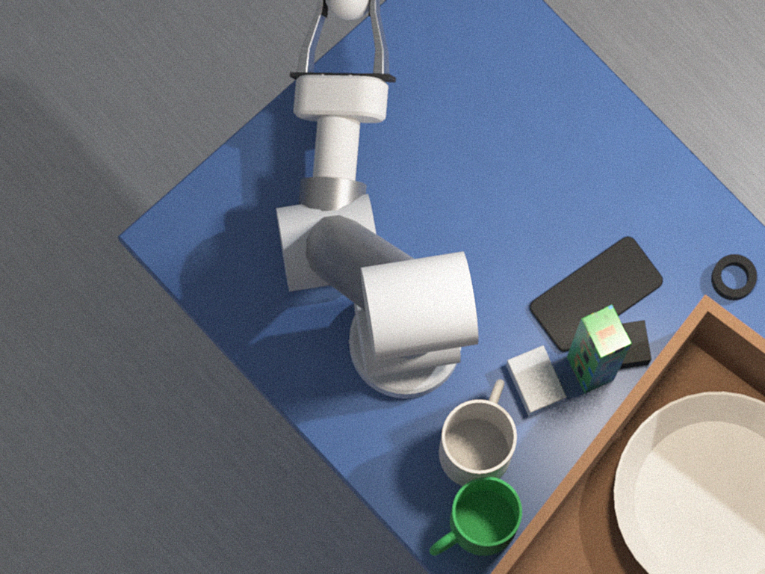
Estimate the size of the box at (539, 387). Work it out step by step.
Physical size ≈ 6.8 cm
Endpoints: (524, 353), (548, 407)
Size in the image = √((548 − 524)² + (407 − 353)²) = 59 px
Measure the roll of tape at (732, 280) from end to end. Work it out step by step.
Physical size ≈ 5.4 cm
Endpoints: (724, 297), (744, 256)
Size in the image = √((744 − 724)² + (297 − 256)²) = 46 px
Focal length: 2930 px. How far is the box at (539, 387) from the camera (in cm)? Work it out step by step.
Distance from the camera = focal length × physical size / size in the image = 2930 × 6.8 / 59 = 337.7 cm
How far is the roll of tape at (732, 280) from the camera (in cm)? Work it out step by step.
Distance from the camera = focal length × physical size / size in the image = 2930 × 5.4 / 46 = 344.0 cm
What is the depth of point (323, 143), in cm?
335.4
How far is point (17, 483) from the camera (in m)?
4.086
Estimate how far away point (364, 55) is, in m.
3.470
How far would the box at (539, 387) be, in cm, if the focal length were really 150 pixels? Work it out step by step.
Distance from the camera = focal length × physical size / size in the image = 150 × 6.8 / 59 = 17.3 cm
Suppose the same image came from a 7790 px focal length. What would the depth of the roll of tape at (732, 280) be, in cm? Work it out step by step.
Distance from the camera = focal length × physical size / size in the image = 7790 × 5.4 / 46 = 914.5 cm
